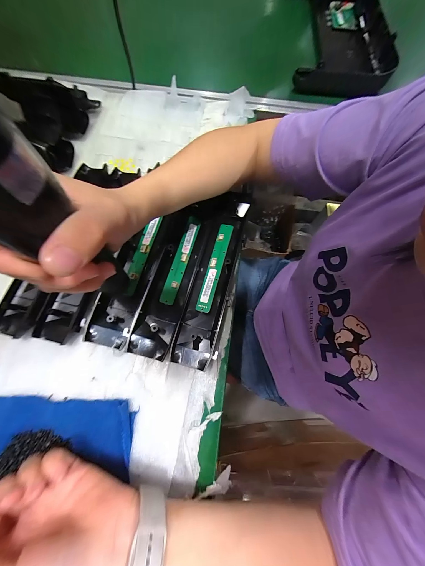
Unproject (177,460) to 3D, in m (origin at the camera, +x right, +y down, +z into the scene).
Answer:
(-0.039, 0.199, 0.233)

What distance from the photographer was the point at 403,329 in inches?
6.81

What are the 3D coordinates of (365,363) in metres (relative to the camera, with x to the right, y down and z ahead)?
(0.151, 0.080, 0.206)

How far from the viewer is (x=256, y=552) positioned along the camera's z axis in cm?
18.4

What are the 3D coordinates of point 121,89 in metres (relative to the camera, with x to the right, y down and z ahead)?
(-0.187, -0.399, 0.427)

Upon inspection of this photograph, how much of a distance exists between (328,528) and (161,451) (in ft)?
0.596

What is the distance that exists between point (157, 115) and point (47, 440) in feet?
1.722

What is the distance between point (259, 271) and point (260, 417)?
0.763 metres

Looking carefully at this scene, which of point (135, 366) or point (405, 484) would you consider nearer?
point (405, 484)

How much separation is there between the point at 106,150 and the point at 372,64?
0.606 meters

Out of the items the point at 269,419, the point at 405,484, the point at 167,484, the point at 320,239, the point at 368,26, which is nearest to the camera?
the point at 405,484

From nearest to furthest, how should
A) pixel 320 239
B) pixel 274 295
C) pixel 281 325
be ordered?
pixel 320 239
pixel 281 325
pixel 274 295

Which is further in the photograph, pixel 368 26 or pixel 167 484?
pixel 368 26

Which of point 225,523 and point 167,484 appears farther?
point 167,484

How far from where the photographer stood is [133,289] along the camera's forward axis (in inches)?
11.26

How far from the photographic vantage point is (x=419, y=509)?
0.509 feet

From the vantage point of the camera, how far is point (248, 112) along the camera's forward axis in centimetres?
41.0

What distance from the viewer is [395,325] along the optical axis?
179 millimetres

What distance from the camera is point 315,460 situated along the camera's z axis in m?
0.566

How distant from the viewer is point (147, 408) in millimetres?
245

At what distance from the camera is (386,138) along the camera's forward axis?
18.4 cm

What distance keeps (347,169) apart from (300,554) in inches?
14.97

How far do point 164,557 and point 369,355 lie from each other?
9.17 inches
